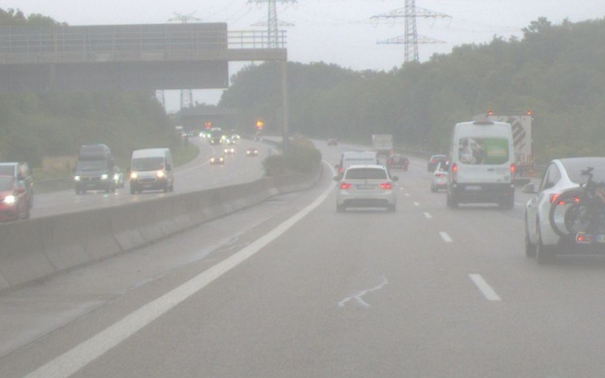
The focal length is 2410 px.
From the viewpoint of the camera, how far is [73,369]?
17.8m

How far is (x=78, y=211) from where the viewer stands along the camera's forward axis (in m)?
34.7

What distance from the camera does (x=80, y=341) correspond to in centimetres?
2035

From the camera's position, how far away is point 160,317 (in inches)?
933

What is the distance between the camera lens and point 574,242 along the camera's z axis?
33.9 meters

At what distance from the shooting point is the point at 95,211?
36.1 meters
